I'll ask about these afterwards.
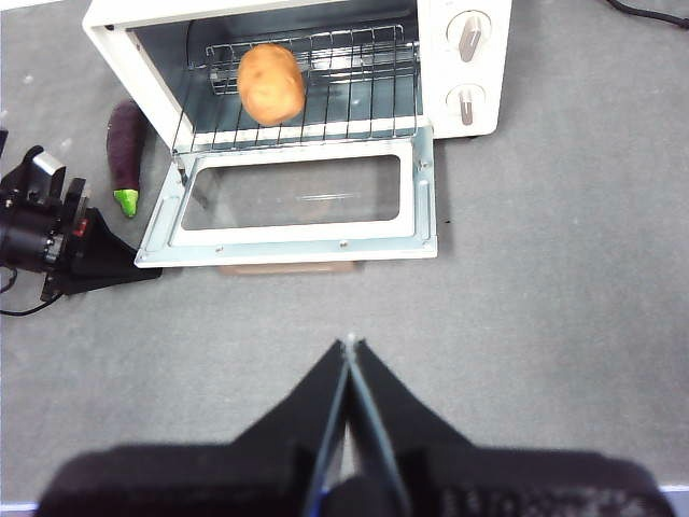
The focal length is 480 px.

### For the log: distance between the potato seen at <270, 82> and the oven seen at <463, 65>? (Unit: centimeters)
17.5

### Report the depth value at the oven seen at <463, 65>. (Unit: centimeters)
43.4

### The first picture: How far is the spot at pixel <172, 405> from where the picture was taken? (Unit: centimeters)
44.7

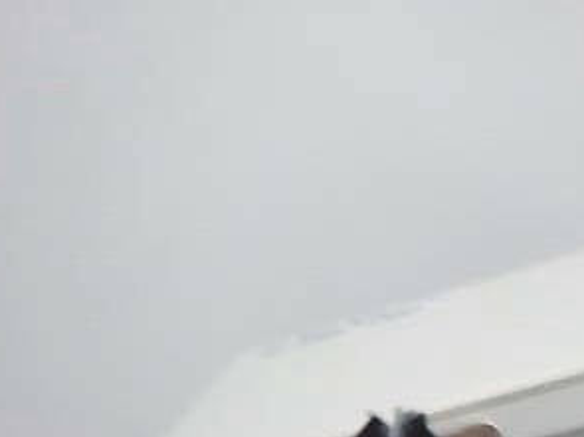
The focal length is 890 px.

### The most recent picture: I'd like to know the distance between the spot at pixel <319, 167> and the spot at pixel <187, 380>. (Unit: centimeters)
26.2

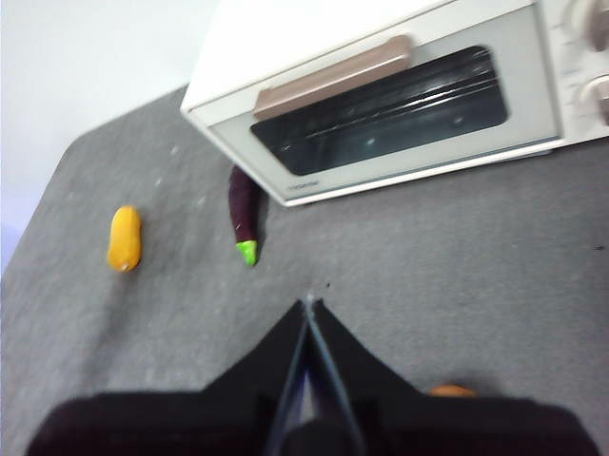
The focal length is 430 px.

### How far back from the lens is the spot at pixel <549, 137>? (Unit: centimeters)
37.1

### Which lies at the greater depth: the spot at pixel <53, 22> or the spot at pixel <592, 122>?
spot at pixel <53, 22>

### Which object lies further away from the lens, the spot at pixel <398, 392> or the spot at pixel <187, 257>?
spot at pixel <187, 257>

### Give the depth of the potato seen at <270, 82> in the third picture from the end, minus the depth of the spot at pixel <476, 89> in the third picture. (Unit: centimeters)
11.2

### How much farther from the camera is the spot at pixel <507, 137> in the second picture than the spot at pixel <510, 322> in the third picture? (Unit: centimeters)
45.4

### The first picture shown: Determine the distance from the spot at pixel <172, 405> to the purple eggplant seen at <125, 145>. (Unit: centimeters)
31.0

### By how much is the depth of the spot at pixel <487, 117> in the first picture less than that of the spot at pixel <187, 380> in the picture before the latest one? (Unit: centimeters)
43.0

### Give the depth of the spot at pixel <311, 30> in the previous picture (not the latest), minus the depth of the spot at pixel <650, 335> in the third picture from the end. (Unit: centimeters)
41.4

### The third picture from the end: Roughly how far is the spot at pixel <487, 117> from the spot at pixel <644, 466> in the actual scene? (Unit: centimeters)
33.4

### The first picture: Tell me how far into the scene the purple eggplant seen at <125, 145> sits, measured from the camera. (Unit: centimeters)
57.0

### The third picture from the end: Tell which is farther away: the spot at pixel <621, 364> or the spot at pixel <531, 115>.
spot at pixel <531, 115>

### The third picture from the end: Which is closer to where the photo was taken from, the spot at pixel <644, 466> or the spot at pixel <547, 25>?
spot at pixel <644, 466>

